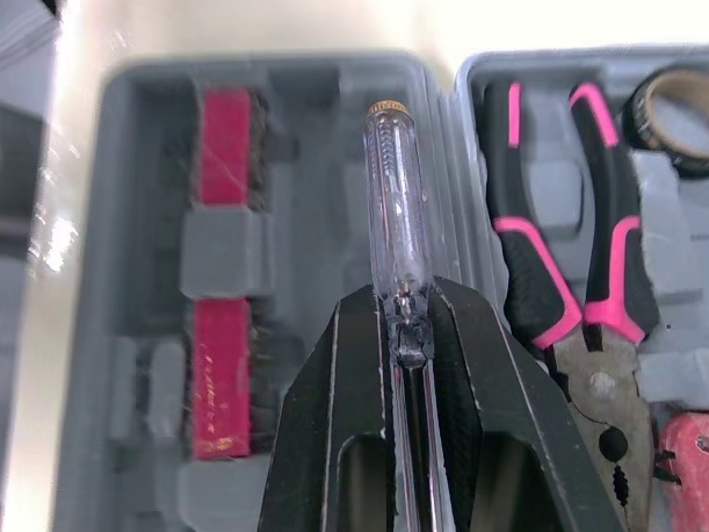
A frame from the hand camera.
Q: Give me the range from the camera to point x=398, y=325. (Unit: cm) Use a full sentence.
A: From the lens, point x=398, y=325 is about 8.6 centimetres away.
Q: Give me the range from the camera to point x=46, y=196. (Unit: cm) Use a full sentence.
A: Point x=46, y=196 appears at a camera distance of 17.5 centimetres.
Q: whats closer to the camera point x=330, y=323 or point x=667, y=508
Use a full sentence.
A: In the depth comparison of point x=330, y=323 and point x=667, y=508, the closer one is point x=330, y=323.
Q: Say the depth of point x=207, y=182. (Unit: cm) Use a full sentence.
A: The range from the camera to point x=207, y=182 is 15.3 centimetres.
Q: please estimate depth for point x=260, y=306
(Unit: cm) Use a full sentence.
A: From where the picture was taken, point x=260, y=306 is about 14.5 centimetres away.
Q: Depth estimate for point x=609, y=30, please. (Unit: cm) Use a full sentence.
A: The picture puts point x=609, y=30 at a depth of 19.8 centimetres.
Q: Based on this photo, what's the distance between point x=260, y=306 and point x=46, y=196, in cm? Use a full sentence.
A: Point x=46, y=196 lies at a distance from point x=260, y=306 of about 10.2 centimetres.
